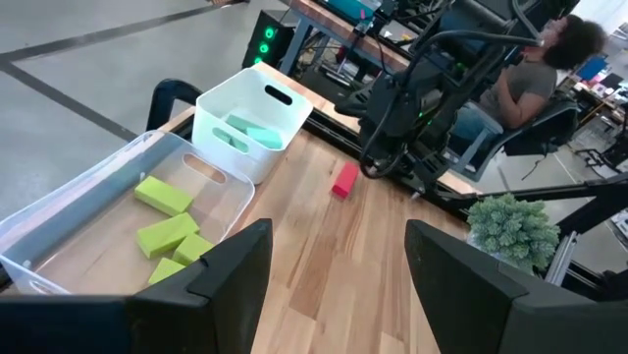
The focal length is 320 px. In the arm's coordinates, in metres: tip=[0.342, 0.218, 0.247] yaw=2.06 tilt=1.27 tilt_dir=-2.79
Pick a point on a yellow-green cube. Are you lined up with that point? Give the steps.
Yellow-green cube: at (160, 237)
Where the gripper would land, going straight down: below the picture
Offset right in the picture ≈ -0.088 m
Offset up in the picture ≈ 0.147 m
Picture right, in the arm's axes = (cos(yaw), sin(yaw)) = (cos(2.06), sin(2.06)) = (-0.470, 0.883)
Picture up, in the arm's axes = (-sin(yaw), cos(yaw)) = (-0.883, -0.470)
Move = offset right × picture right + offset up × picture up = -0.088 × (-0.470, 0.883) + 0.147 × (-0.883, -0.470) = (-0.088, -0.147) m
Goal = tip + move = (0.342, 0.218) + (-0.088, -0.147) = (0.254, 0.071) m
Length of the move = √((-0.088)² + (-0.147)²) = 0.171 m
Lined up (within 0.02 m)? 0.171 ≥ 0.02, so no
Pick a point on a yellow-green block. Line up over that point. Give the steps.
Yellow-green block: at (164, 197)
Where the gripper would land, going straight down: below the picture
Offset right in the picture ≈ -0.104 m
Offset up in the picture ≈ 0.202 m
Picture right, in the arm's axes = (cos(yaw), sin(yaw)) = (cos(2.06), sin(2.06)) = (-0.470, 0.883)
Picture up, in the arm's axes = (-sin(yaw), cos(yaw)) = (-0.883, -0.470)
Move = offset right × picture right + offset up × picture up = -0.104 × (-0.470, 0.883) + 0.202 × (-0.883, -0.470) = (-0.129, -0.187) m
Goal = tip + move = (0.342, 0.218) + (-0.129, -0.187) = (0.213, 0.031) m
Length of the move = √((-0.129)² + (-0.187)²) = 0.227 m
Lined up before the move (within 0.02 m)? 0.227 ≥ 0.02, so no
